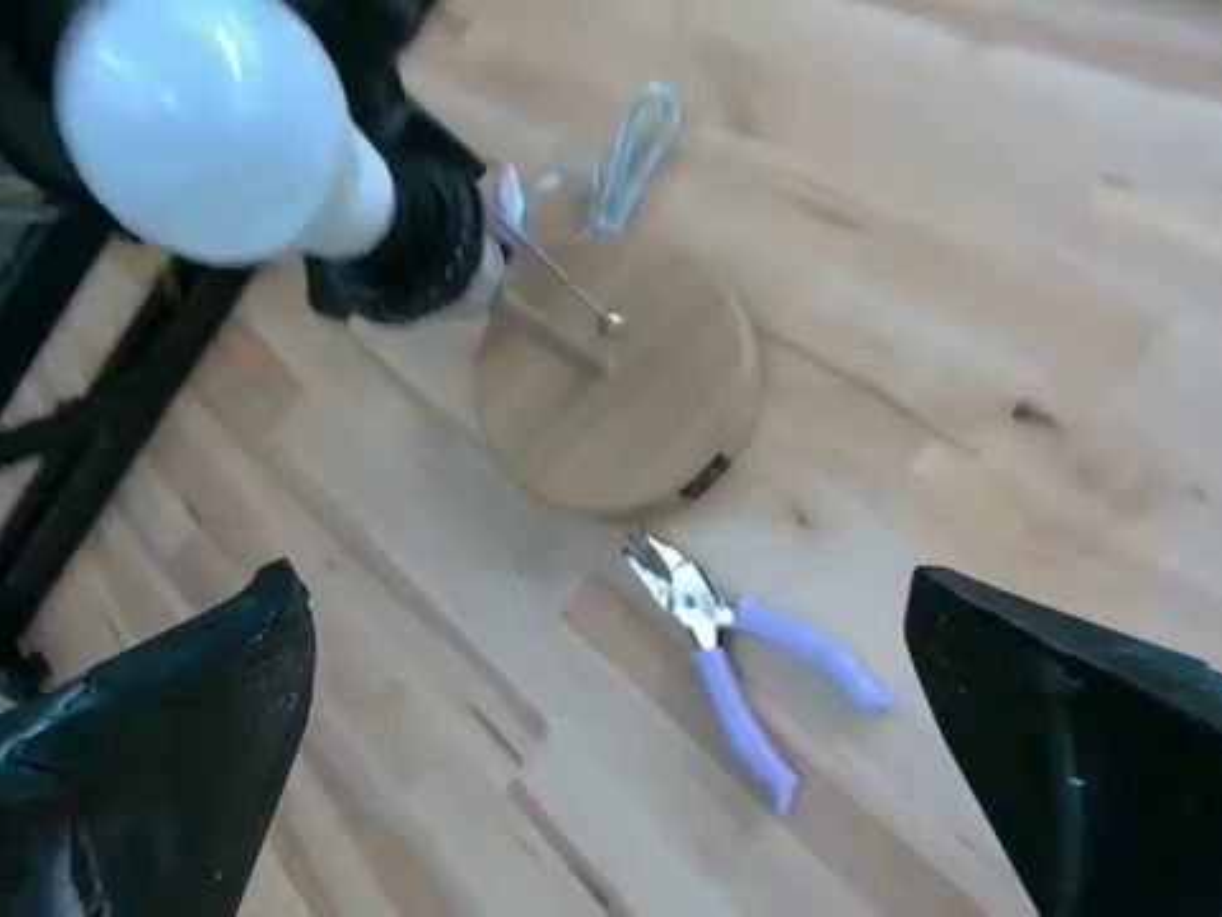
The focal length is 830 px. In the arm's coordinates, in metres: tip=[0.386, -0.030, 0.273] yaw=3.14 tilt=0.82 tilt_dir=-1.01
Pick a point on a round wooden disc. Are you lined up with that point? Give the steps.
Round wooden disc: pixel (622, 383)
Spot straight below the gripper: (902, 685)
Error right in the picture ≈ -0.105 m
Error up in the picture ≈ 0.143 m
Picture right, in the arm's axes = (cos(yaw), sin(yaw)) = (cos(3.14), sin(3.14)) = (-1.000, 0.002)
Picture up, in the arm's axes = (-sin(yaw), cos(yaw)) = (-0.002, -1.000)
Move = error right × picture right + error up × picture up = -0.105 × (-1.000, 0.002) + 0.143 × (-0.002, -1.000) = (0.105, -0.143) m
Goal = tip + move = (0.386, -0.030) + (0.105, -0.143) = (0.491, -0.173) m
Length of the move = √(0.105² + (-0.143)²) = 0.177 m
Lined up (within 0.02 m)? 0.177 ≥ 0.02, so no
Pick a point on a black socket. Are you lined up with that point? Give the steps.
Black socket: pixel (406, 235)
Spot straight below the gripper: (902, 685)
Error right in the picture ≈ -0.137 m
Error up in the picture ≈ 0.164 m
Picture right, in the arm's axes = (cos(yaw), sin(yaw)) = (cos(3.14), sin(3.14)) = (-1.000, 0.002)
Picture up, in the arm's axes = (-sin(yaw), cos(yaw)) = (-0.002, -1.000)
Move = error right × picture right + error up × picture up = -0.137 × (-1.000, 0.002) + 0.164 × (-0.002, -1.000) = (0.137, -0.164) m
Goal = tip + move = (0.386, -0.030) + (0.137, -0.164) = (0.523, -0.194) m
Length of the move = √(0.137² + (-0.164)²) = 0.214 m
Lined up (within 0.02 m)? 0.214 ≥ 0.02, so no
